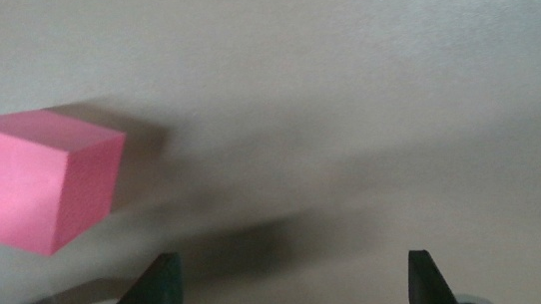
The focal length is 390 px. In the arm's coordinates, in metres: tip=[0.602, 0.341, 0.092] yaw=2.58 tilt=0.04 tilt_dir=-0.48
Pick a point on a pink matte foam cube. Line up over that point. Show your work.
Pink matte foam cube: at (58, 159)
Going straight down, the gripper lands at: (310, 188)
Gap right in the picture: about -0.126 m
Gap up in the picture: about 0.034 m
Picture right, in the arm's axes = (cos(yaw), sin(yaw)) = (cos(2.58), sin(2.58)) = (-0.846, 0.533)
Picture up, in the arm's axes = (-sin(yaw), cos(yaw)) = (-0.533, -0.846)
Move = gap right * picture right + gap up * picture up = -0.126 * (-0.846, 0.533) + 0.034 * (-0.533, -0.846) = (0.088, -0.096) m
Goal = tip + move = (0.602, 0.341) + (0.088, -0.096) = (0.690, 0.245) m
Length of the move = sqrt(0.088^2 + (-0.096)^2) = 0.130 m
Lined up already (within 0.02 m)? 0.130 >= 0.02, so no
